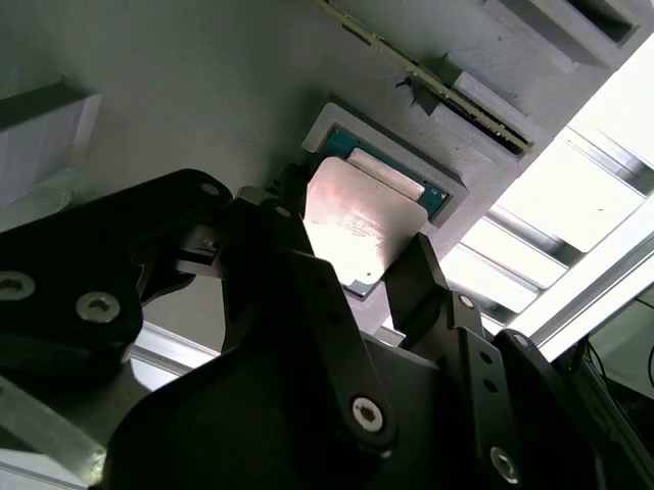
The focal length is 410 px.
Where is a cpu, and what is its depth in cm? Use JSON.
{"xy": [360, 216], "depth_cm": 14.7}
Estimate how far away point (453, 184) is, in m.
0.139
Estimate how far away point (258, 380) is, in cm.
7.1
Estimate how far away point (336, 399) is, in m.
0.064
